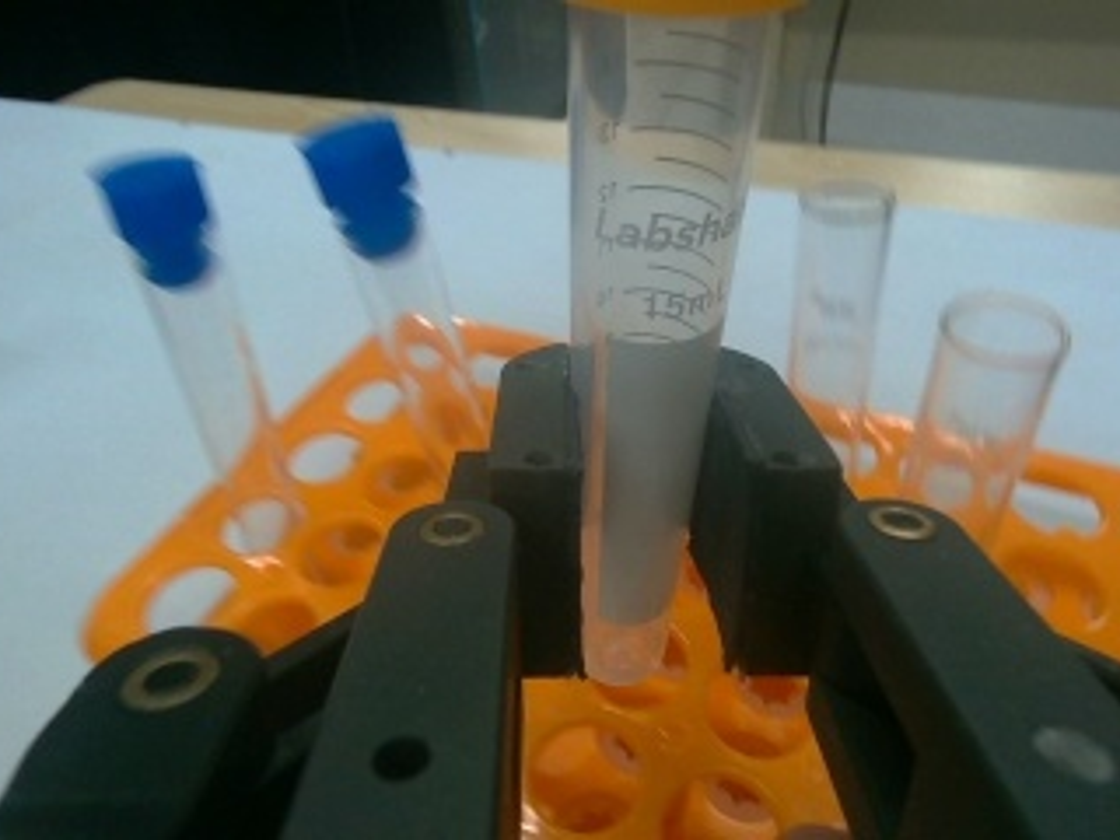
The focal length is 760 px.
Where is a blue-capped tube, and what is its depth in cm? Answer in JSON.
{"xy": [152, 183], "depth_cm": 12.3}
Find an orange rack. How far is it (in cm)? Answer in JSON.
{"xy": [677, 757], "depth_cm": 12.3}
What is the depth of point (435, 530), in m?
0.074
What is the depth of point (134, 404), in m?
0.282
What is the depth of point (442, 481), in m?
0.175
